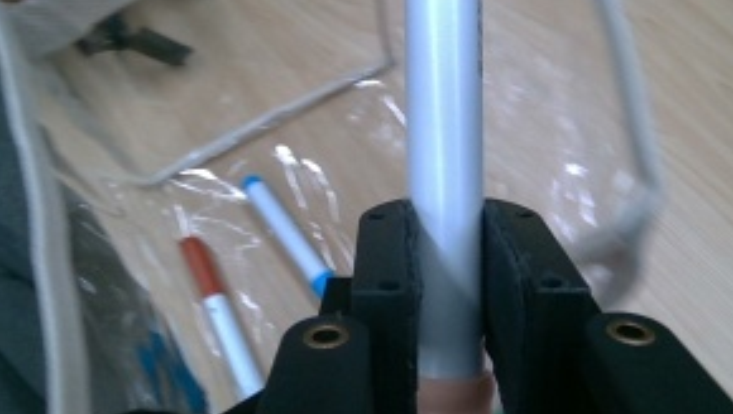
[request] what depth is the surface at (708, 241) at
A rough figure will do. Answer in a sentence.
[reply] Judging by eye, the surface at (708, 241) is 35 cm from the camera.
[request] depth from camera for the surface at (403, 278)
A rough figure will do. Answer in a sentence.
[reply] The surface at (403, 278) has a depth from the camera of 8 cm.
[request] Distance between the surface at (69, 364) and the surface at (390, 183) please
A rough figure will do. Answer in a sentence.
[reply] As the crow flies, the surface at (69, 364) to the surface at (390, 183) is 26 cm.
